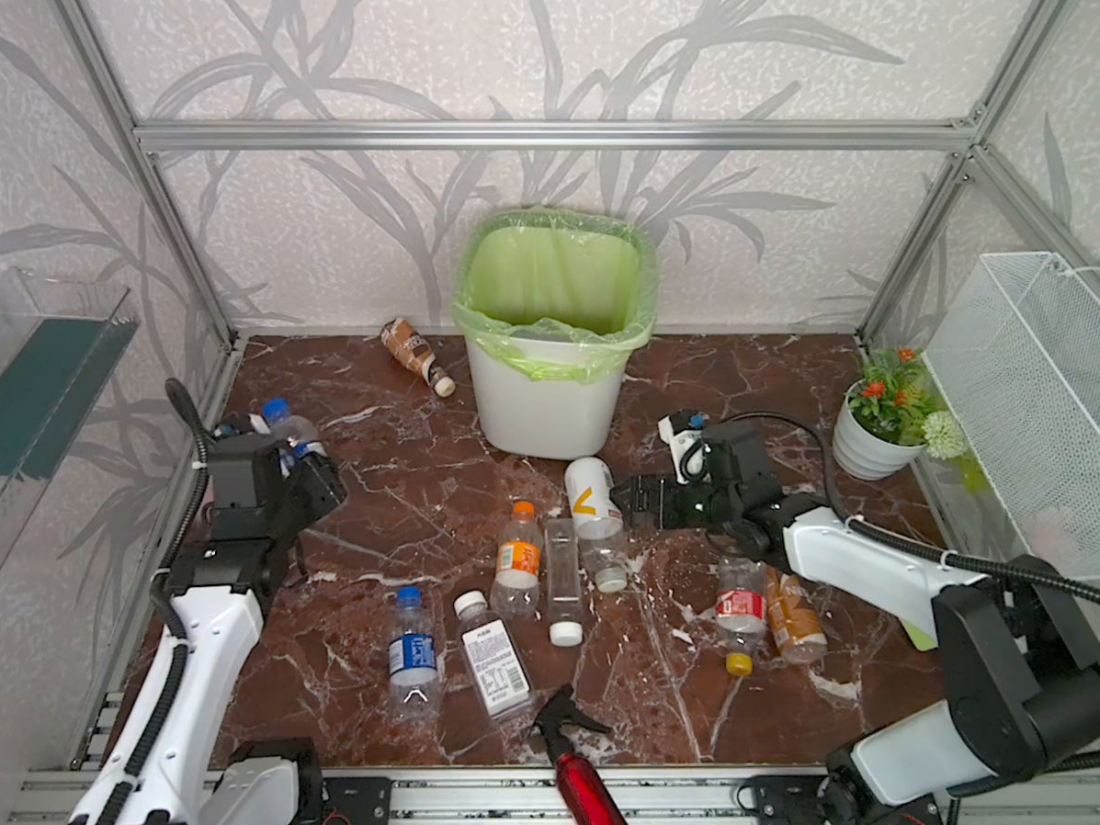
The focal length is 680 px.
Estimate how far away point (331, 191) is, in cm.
106.3
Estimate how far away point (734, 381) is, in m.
1.173
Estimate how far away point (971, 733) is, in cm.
47.8
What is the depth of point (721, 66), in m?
0.929
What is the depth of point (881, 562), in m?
0.551
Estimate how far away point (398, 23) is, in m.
0.874
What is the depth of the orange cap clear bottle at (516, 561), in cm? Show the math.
Edges: (516, 500), (516, 622)
Actual size ≈ 17.3 cm
Size in the image = 622 - 500 = 122 px
Distance from the camera = focal length × actual size / size in the image = 680 × 17.3 / 122 = 96.4 cm
